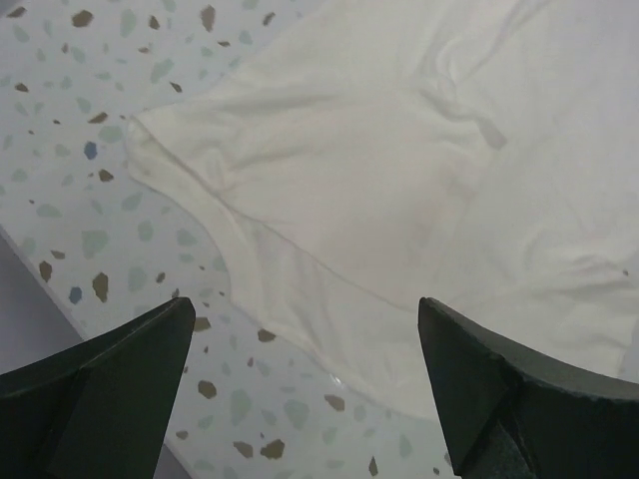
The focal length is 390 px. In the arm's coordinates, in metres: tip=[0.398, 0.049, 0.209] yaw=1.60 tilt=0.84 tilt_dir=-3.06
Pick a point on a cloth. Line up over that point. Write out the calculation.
Cloth: pixel (362, 179)
Where the gripper would land: (326, 269)
Offset right in the image: about 0.032 m
Offset up in the image: about 0.080 m
Image right, in the arm's axes = (cos(yaw), sin(yaw)) = (cos(1.60), sin(1.60)) = (-0.029, 1.000)
Image up, in the arm's axes = (-sin(yaw), cos(yaw)) = (-1.000, -0.029)
Move = offset right * image right + offset up * image up = 0.032 * (-0.029, 1.000) + 0.080 * (-1.000, -0.029) = (-0.081, 0.030) m
Goal = tip + move = (0.398, 0.049) + (-0.081, 0.030) = (0.317, 0.079) m
Distance to move = sqrt((-0.081)^2 + 0.030^2) = 0.086 m
Lined up before moving (within 0.02 m)? 0.086 >= 0.02, so no
